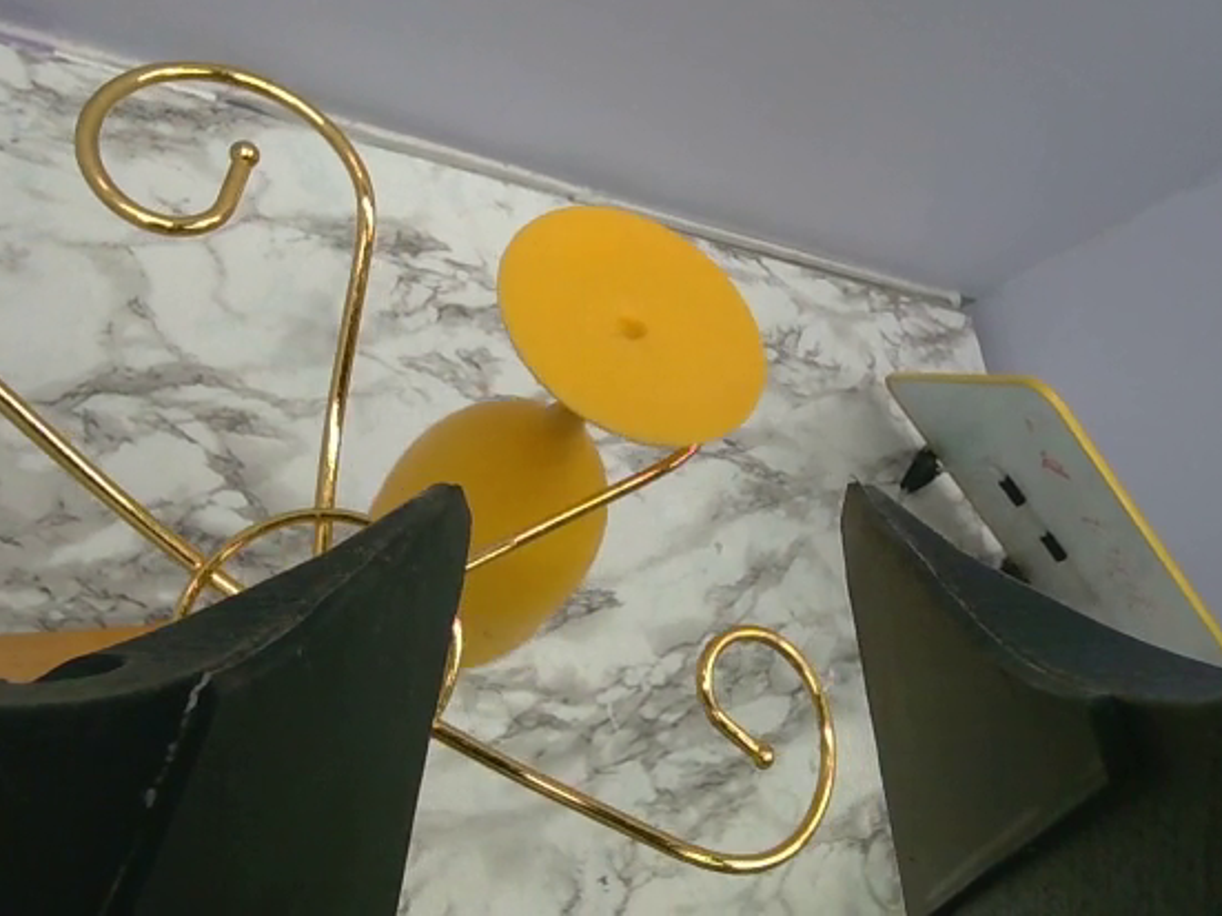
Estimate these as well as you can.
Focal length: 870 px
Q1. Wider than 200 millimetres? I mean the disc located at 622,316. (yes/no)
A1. no

